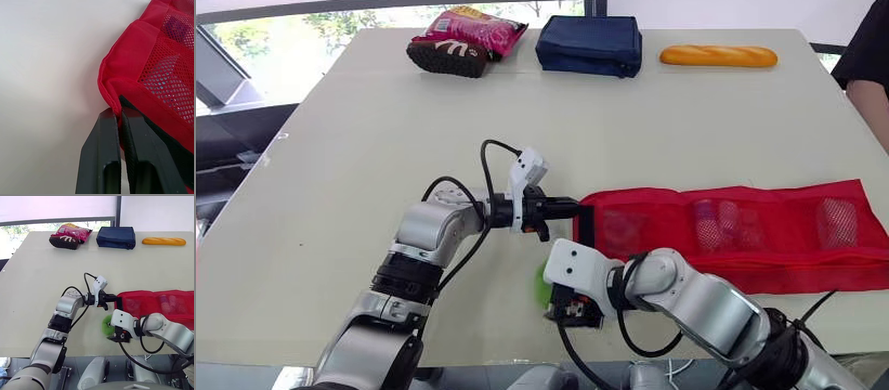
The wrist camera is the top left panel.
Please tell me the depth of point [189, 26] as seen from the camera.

7.5 in.

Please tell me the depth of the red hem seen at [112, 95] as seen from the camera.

3.6 in.

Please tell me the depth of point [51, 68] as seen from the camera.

4.6 in.

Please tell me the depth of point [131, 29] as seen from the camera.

5.5 in.

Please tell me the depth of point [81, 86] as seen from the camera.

4.7 in.

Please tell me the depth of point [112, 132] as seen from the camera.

2.7 in.

